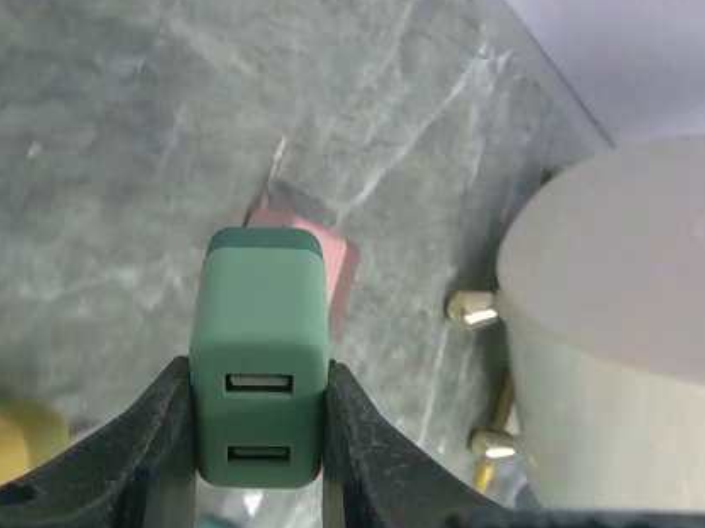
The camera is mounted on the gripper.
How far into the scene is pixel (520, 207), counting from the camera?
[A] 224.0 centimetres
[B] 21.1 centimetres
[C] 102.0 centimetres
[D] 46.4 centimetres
D

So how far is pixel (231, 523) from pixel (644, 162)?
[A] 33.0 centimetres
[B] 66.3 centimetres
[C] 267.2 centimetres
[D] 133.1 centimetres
A

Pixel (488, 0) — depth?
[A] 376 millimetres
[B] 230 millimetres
A

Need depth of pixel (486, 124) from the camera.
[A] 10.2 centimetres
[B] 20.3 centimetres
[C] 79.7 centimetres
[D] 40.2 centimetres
D

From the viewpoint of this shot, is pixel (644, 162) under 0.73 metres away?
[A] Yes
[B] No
A

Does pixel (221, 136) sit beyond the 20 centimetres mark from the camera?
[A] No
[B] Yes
B

